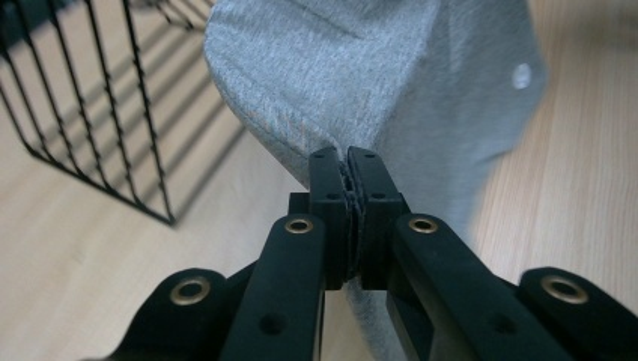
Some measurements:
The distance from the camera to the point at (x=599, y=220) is 0.206m.
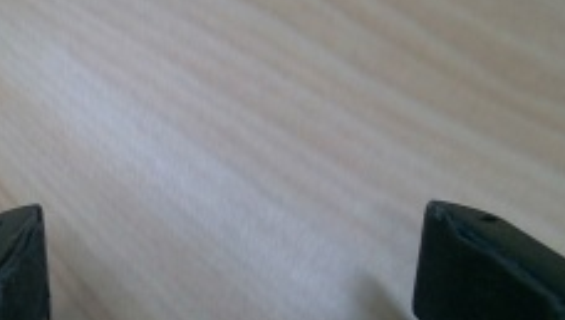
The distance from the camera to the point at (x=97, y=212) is 0.113m.
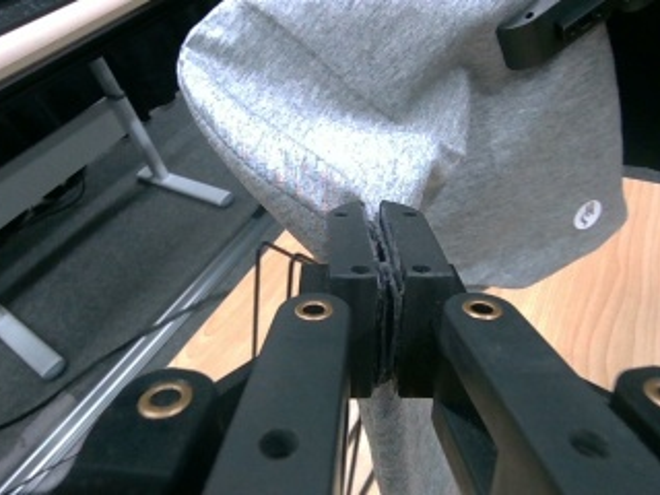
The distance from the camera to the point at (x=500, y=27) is 0.166m.
